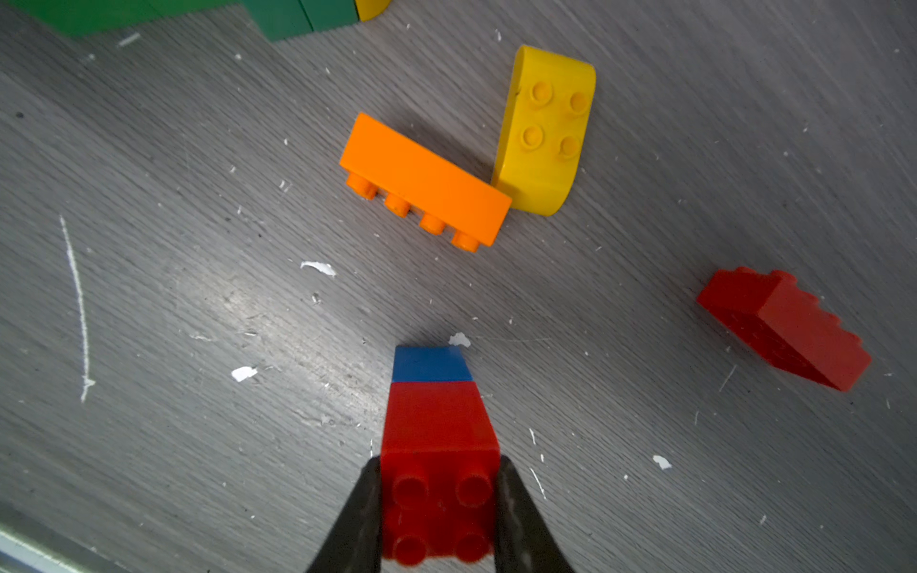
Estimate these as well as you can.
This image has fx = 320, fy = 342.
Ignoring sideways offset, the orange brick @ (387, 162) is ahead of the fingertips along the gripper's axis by 2.3 in.
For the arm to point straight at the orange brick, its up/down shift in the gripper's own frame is 2.9 in up.
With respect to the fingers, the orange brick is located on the left.
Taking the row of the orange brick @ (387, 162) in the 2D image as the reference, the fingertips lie below it.
